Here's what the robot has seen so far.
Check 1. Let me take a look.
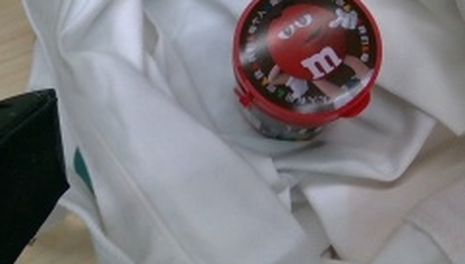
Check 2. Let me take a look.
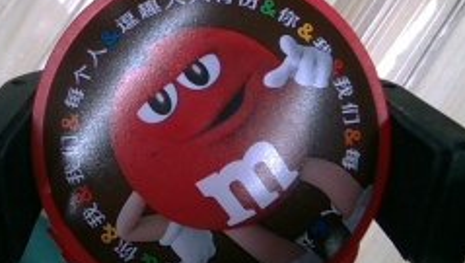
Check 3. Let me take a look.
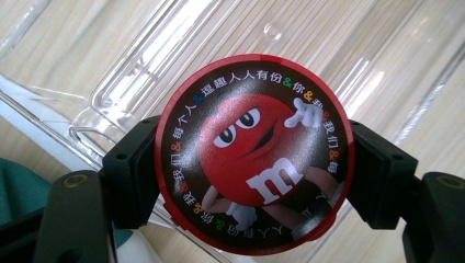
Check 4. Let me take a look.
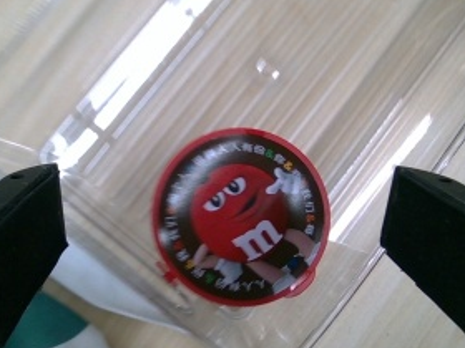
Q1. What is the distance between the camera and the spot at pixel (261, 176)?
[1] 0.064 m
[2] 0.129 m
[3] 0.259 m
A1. 2

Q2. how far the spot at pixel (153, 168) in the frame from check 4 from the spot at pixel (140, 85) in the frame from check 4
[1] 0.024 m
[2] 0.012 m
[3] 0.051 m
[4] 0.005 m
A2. 3

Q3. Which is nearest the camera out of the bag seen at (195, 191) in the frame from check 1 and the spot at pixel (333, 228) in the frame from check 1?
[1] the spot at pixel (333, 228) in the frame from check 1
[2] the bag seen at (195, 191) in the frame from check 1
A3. 2

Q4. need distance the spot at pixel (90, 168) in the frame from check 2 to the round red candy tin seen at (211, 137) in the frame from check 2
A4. 0.020 m

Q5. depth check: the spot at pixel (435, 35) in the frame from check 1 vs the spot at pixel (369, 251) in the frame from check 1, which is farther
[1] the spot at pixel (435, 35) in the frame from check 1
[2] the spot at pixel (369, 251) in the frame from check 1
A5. 1

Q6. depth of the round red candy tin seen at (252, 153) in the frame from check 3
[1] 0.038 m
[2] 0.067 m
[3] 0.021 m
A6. 2

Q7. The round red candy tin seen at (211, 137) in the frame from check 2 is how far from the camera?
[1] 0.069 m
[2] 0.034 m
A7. 1

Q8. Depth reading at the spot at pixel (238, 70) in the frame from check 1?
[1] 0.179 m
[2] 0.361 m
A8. 1

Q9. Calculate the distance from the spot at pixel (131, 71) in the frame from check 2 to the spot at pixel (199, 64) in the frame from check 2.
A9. 0.011 m

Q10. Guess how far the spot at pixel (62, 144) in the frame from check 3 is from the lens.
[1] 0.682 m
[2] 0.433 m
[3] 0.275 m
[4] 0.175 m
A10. 4

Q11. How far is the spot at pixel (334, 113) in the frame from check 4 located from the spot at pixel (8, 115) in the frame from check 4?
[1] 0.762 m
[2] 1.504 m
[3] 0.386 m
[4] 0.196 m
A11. 4

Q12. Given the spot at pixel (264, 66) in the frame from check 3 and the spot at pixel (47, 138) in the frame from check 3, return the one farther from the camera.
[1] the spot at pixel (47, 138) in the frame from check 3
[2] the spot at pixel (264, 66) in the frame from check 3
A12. 1

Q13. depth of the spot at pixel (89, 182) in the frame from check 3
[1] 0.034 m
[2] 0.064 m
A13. 2

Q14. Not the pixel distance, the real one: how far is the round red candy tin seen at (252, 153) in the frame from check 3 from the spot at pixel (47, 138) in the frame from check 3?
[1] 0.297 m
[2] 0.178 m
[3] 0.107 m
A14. 2

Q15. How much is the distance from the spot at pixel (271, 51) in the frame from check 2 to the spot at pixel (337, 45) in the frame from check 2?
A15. 0.011 m

